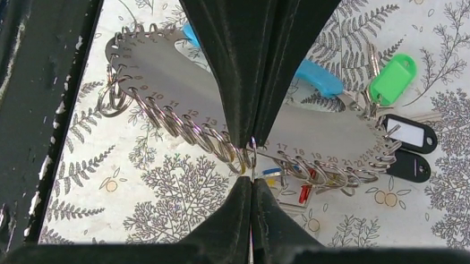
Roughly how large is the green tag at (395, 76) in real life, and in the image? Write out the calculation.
True size ≈ 4.0 cm
Edge pixels: (374, 101), (411, 59)
Apparent size = √((411 - 374)² + (101 - 59)²) = 56 px
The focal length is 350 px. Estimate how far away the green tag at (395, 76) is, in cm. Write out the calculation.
Depth = focal length · true size / apparent size = 350 · 4.0 / 56 = 25.0 cm
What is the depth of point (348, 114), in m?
0.238
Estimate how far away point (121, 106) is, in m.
0.243
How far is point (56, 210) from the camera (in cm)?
22.8
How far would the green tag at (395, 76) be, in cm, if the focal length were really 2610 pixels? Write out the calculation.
Depth = focal length · true size / apparent size = 2610 · 4.0 / 56 = 186.4 cm
